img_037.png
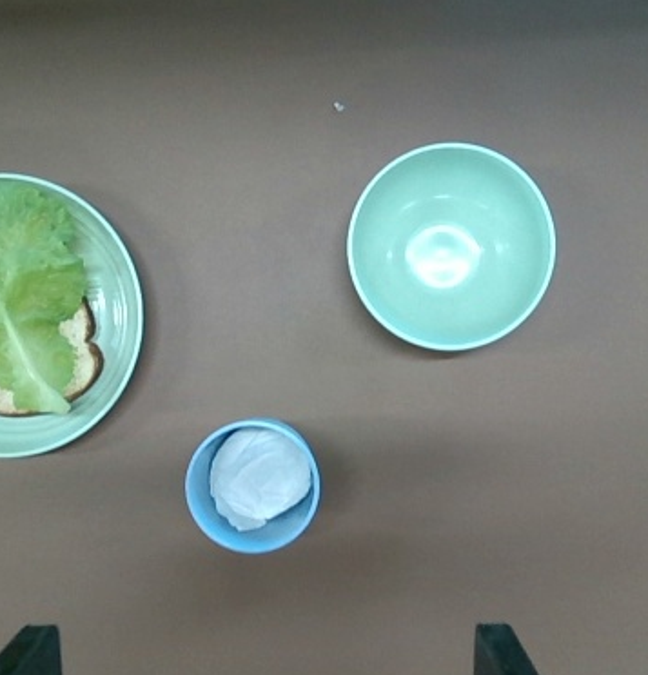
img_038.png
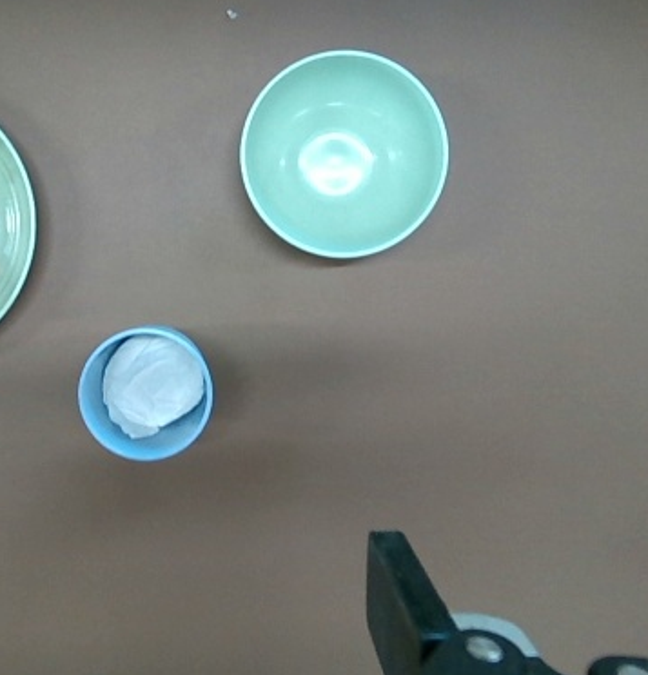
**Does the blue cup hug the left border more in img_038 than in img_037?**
Yes

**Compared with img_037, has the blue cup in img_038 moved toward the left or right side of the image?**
Left

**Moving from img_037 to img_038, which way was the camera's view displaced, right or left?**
Right

